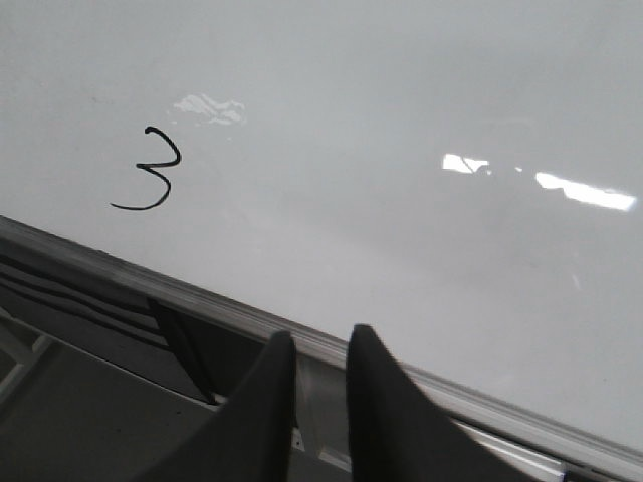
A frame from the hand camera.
Operator: Report the point-to-point distance between pixel (x=552, y=265) and pixel (x=351, y=187). (Unit: millimeters)
Robot: 121 millimetres.
Operator: Which sits in front relative to the camera, pixel (x=316, y=312) or pixel (x=552, y=265)?
Robot: Pixel (x=552, y=265).
Operator: How far is it from pixel (x=185, y=141) over to pixel (x=34, y=375) in millimeters?
Robot: 1157 millimetres.
Operator: Verify: pixel (x=351, y=187) has smaller depth from the camera than pixel (x=34, y=375).
Robot: Yes.
Operator: How much greater is the camera distance to pixel (x=185, y=141) than to pixel (x=557, y=357) in millimeters?
Robot: 53 millimetres.
Operator: Pixel (x=566, y=412) — depth in millimeters?
Robot: 286 millimetres.
